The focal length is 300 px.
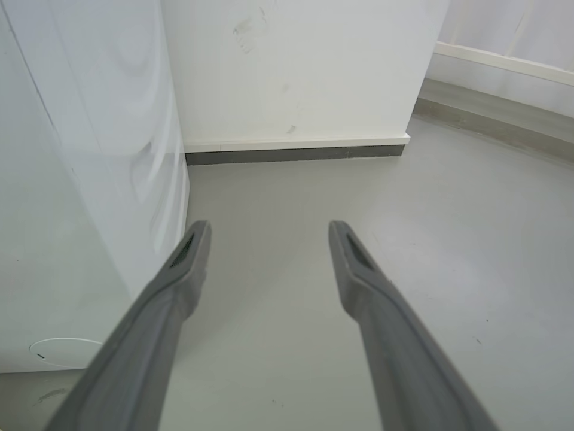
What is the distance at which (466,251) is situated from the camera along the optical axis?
2.317 ft

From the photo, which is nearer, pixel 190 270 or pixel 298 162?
pixel 190 270

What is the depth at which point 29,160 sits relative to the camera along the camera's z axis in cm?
18.7

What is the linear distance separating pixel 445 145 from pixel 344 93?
484 mm

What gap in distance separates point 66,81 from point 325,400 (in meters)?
0.503

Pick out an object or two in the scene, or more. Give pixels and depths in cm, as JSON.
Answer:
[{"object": "white wall", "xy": [301, 72], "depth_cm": 77.1}, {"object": "pale slatted barrier", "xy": [539, 69], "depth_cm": 115.5}, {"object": "dark skirting strip", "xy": [296, 154], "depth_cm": 93.5}]

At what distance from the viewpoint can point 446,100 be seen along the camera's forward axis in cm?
125.1

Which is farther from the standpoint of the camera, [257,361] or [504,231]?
[504,231]

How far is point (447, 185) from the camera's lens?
896 mm

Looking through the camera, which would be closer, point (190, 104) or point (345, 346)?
point (345, 346)

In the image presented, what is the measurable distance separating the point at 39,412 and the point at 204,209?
1.626 feet

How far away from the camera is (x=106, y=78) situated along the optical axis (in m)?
0.268

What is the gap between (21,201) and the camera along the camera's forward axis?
20.6 cm

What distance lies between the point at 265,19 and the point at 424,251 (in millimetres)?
650

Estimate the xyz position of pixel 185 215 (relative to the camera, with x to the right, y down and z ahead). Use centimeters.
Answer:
(-24.7, -0.1, 70.1)

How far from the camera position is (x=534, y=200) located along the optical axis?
0.873m

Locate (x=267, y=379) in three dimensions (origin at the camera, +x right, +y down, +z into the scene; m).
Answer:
(-0.031, 0.259, 0.467)

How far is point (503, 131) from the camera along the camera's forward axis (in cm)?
112.9
